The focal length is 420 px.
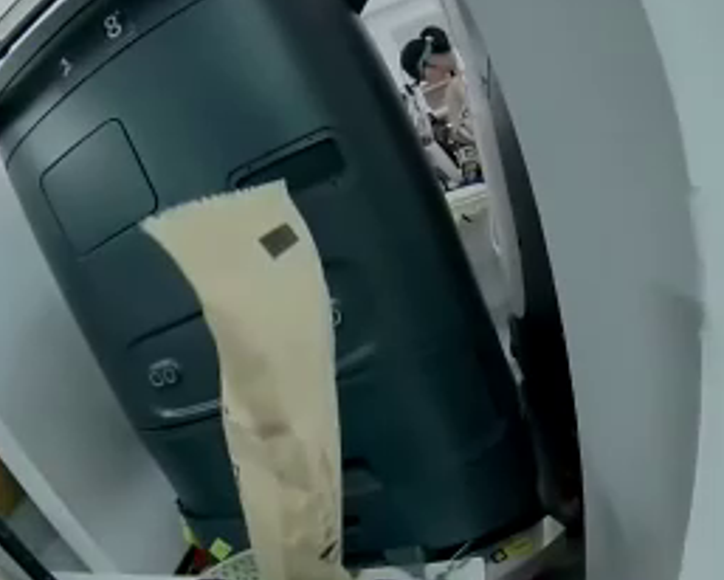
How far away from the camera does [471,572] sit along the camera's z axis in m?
0.163

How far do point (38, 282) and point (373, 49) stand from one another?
685 mm

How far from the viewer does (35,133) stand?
442 millimetres

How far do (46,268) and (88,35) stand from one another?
482 mm

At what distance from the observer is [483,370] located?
533 millimetres

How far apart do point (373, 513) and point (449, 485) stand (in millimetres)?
115

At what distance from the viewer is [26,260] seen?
2.133ft

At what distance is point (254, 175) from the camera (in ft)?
1.451

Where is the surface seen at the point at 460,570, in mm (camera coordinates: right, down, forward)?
(49, 124, 167)

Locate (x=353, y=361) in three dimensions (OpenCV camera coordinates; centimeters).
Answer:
(-0.9, 8.2, 48.6)

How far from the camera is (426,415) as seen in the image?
0.506 metres

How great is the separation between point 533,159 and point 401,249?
0.190 m

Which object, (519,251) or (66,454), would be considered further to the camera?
(519,251)

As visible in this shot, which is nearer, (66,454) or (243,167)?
(243,167)

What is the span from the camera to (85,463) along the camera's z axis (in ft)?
2.038

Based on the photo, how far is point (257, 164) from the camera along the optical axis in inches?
17.30

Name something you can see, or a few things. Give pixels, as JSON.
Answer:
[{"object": "wrapped toothbrush", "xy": [271, 409]}]

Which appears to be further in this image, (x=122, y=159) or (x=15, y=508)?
(x=15, y=508)
